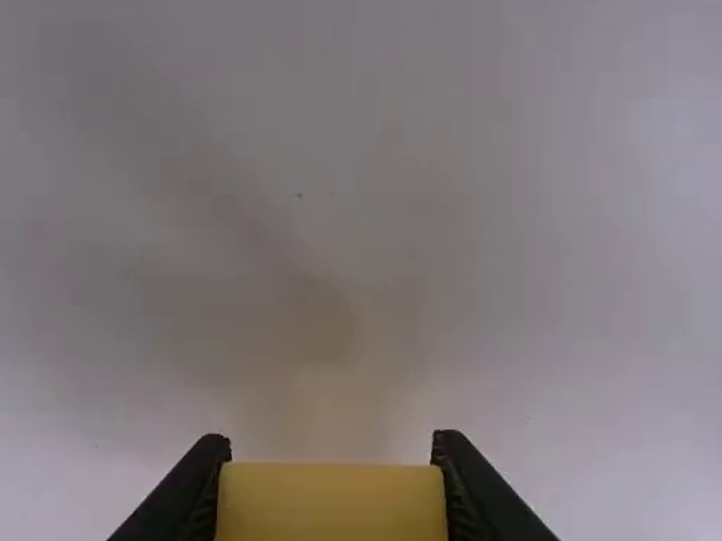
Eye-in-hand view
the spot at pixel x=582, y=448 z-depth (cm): 14
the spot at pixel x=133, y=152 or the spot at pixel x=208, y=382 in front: spot at pixel x=133, y=152
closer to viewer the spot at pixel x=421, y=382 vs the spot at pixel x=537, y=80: spot at pixel x=537, y=80
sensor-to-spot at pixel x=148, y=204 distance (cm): 9
